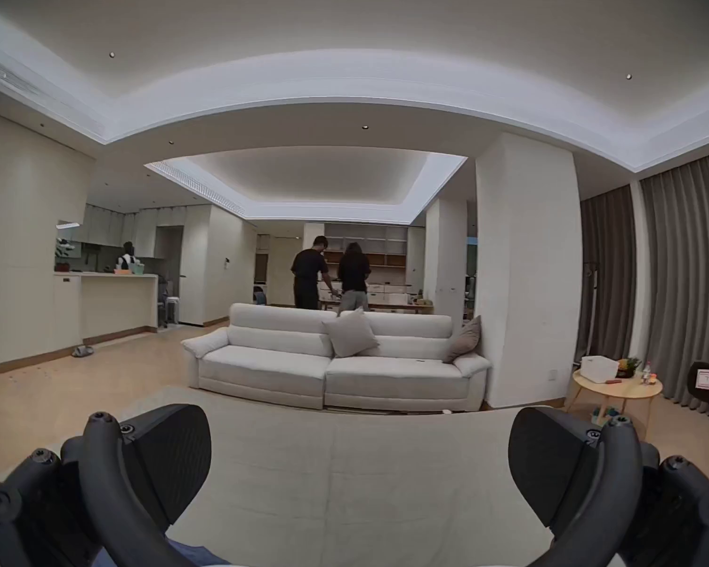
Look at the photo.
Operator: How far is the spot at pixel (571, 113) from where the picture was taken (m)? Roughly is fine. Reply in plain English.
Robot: In this image, the depth of the spot at pixel (571, 113) is roughly 1.6 metres.
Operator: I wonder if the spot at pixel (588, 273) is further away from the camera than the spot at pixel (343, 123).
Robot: Yes.
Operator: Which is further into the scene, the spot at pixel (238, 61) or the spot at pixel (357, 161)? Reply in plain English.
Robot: Checking the spot at pixel (238, 61) against the spot at pixel (357, 161), the farther from the camera turns out to be the spot at pixel (357, 161).
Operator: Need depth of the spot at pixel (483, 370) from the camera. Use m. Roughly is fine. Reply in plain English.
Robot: The spot at pixel (483, 370) appears at a camera distance of 1.9 metres.
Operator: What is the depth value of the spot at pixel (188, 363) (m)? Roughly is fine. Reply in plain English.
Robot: From the lens, the spot at pixel (188, 363) is about 2.1 metres away.
